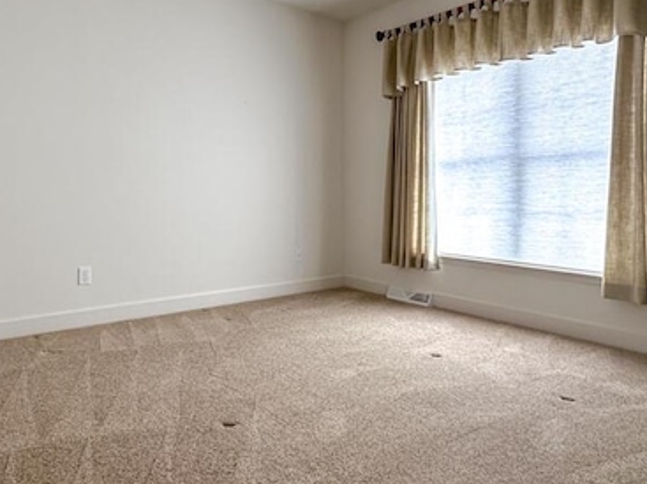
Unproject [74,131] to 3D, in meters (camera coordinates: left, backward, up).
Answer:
(1.71, -2.96, 0.77)

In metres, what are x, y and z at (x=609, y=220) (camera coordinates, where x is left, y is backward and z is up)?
(-1.67, -3.25, 0.15)

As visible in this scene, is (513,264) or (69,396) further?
(513,264)

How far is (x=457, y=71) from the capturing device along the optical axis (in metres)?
3.90

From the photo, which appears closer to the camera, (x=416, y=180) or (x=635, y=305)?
(x=635, y=305)

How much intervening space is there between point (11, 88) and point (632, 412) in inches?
146

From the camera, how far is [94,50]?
2997 millimetres

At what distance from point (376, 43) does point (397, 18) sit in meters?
0.29

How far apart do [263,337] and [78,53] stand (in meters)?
2.31

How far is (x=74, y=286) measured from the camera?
10.1 ft

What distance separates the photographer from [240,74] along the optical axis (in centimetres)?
393

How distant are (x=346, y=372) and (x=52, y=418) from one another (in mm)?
1458

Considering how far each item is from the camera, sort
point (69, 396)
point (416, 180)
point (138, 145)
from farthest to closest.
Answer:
1. point (416, 180)
2. point (138, 145)
3. point (69, 396)

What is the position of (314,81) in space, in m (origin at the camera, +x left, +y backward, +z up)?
(0.11, -4.53, 1.56)

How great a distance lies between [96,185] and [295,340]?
5.71 ft

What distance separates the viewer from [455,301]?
162 inches

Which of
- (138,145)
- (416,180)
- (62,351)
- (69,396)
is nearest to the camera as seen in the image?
(69,396)

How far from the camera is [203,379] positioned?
2405 millimetres

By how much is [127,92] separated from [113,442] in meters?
2.46

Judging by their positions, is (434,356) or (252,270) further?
(252,270)

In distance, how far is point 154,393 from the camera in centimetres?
219

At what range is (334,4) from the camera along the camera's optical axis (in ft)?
14.1

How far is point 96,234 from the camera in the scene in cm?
314
